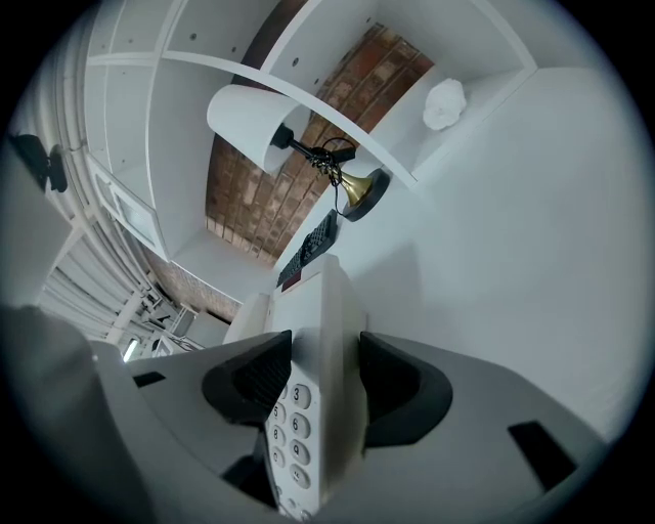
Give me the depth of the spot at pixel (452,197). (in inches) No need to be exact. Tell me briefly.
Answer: In camera coordinates, the spot at pixel (452,197) has a depth of 5 in.
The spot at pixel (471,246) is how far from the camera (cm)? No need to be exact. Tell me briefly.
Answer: From the lens, the spot at pixel (471,246) is about 9 cm away.
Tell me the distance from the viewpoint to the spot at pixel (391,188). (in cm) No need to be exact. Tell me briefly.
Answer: The distance between the lens and the spot at pixel (391,188) is 25 cm.
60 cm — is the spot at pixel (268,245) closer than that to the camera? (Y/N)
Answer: N
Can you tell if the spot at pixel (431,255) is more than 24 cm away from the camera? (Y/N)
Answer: N
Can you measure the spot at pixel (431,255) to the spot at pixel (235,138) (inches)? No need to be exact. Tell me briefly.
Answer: Straight-line distance, the spot at pixel (431,255) to the spot at pixel (235,138): 14 in.
